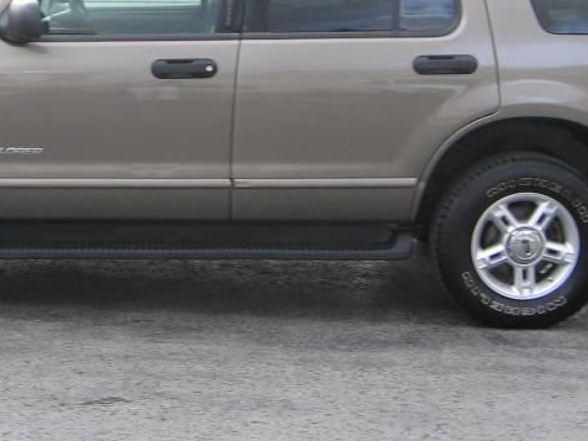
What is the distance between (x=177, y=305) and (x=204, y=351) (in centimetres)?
77

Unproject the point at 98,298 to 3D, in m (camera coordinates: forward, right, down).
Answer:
(7.16, -0.92, 0.37)

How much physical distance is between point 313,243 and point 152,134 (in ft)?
2.91

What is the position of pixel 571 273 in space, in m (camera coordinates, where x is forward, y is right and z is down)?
(6.77, 1.21, 0.23)

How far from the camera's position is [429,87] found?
6.63 m

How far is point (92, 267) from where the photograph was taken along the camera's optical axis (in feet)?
25.6

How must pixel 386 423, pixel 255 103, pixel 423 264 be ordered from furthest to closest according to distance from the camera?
pixel 423 264, pixel 255 103, pixel 386 423

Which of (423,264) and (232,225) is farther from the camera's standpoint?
(423,264)

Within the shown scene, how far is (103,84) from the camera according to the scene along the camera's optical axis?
6461mm

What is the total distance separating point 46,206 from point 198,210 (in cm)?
66

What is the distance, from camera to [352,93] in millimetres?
6581

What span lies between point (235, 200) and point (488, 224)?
3.68ft

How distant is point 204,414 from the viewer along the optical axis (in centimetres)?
556

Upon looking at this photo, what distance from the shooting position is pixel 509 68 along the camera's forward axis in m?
6.67

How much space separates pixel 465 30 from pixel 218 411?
2.14m

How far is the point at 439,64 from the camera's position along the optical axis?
6.62 meters

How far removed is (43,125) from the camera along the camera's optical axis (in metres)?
6.48

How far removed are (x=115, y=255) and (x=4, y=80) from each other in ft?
2.93

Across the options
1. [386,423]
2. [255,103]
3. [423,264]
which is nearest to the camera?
[386,423]

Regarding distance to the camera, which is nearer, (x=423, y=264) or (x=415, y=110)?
(x=415, y=110)

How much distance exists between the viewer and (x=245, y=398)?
5.76 metres

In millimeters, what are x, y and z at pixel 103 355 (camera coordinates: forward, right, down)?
(6239, -784, 554)
